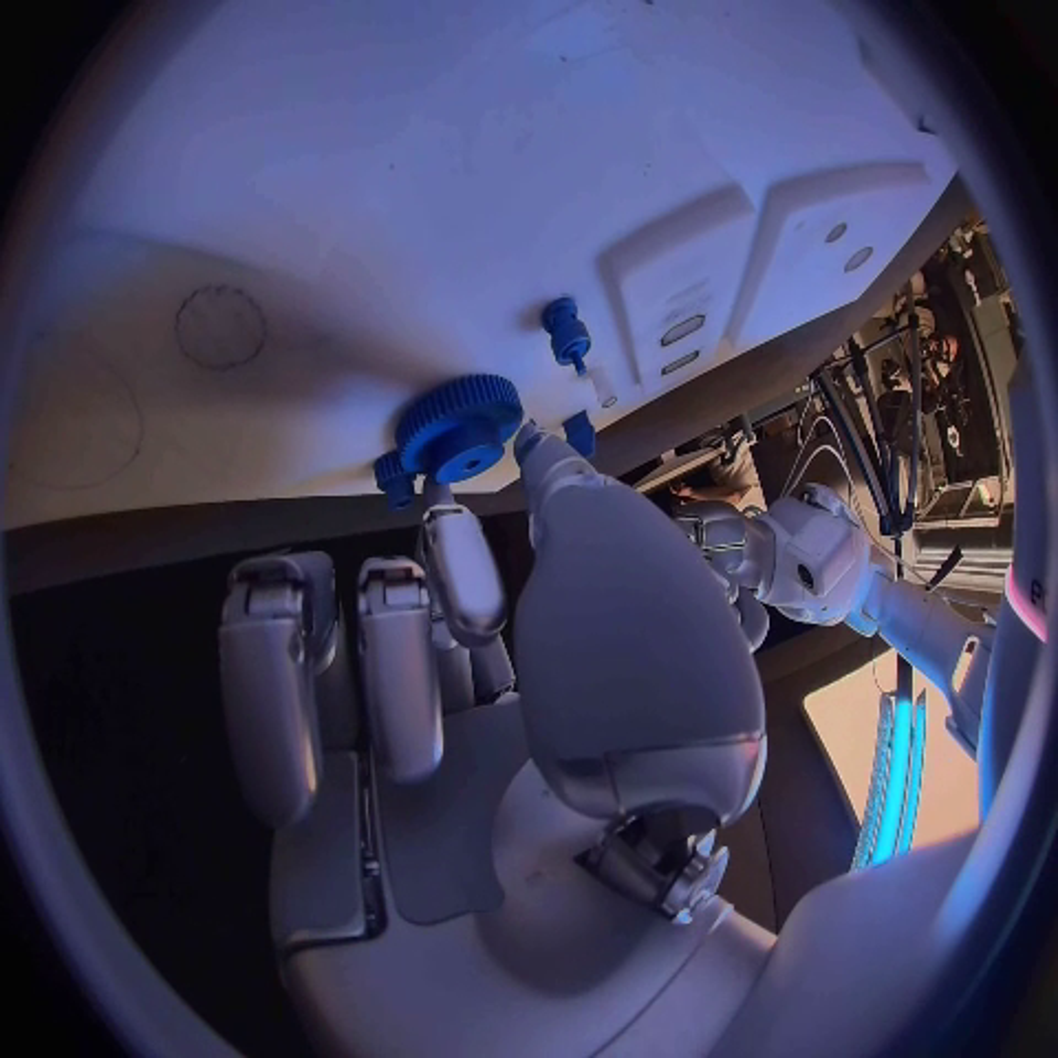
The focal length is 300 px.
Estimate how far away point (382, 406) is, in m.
0.105
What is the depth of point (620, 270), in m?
0.076
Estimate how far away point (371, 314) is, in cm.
6.6
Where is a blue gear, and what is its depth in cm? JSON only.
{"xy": [461, 428], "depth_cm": 12.0}
